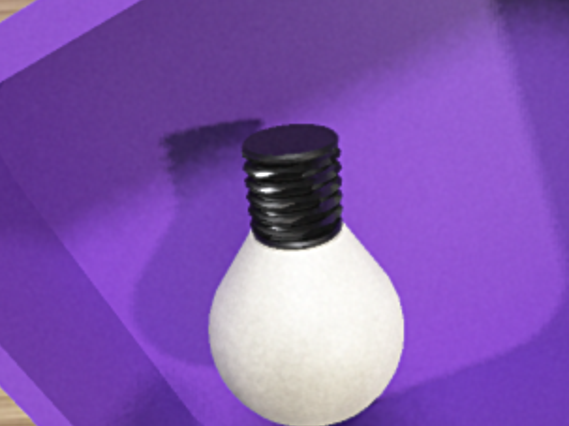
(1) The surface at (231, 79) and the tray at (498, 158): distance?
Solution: 56 millimetres
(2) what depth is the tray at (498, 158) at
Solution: 130 millimetres
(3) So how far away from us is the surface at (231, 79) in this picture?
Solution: 120 millimetres
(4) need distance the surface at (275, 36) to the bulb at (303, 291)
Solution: 47 millimetres
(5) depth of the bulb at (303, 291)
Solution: 104 millimetres
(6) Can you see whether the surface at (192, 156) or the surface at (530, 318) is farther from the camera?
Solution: The surface at (530, 318)
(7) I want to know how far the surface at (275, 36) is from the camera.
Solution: 117 millimetres
